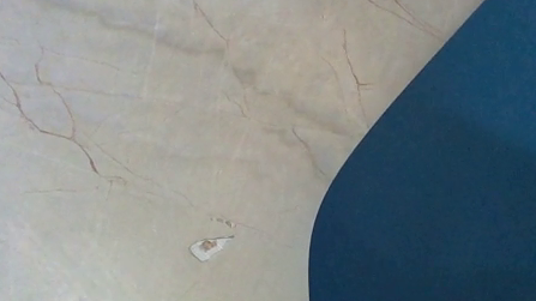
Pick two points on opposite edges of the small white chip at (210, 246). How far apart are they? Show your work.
Actual span ≈ 1.1 cm
Endpoints: (194, 255), (231, 236)
Span in the image = √((231 − 194)² + (255 − 236)²) = 42 px
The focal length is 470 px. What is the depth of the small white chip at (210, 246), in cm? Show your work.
Distance from the camera = focal length × actual span / span in the image = 470 × 1.1 / 42 = 12.3 cm
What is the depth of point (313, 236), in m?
0.126
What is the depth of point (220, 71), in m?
0.131
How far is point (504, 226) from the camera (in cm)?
12.3
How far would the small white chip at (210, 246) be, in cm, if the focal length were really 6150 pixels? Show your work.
Distance from the camera = focal length × actual span / span in the image = 6150 × 1.1 / 42 = 161.1 cm
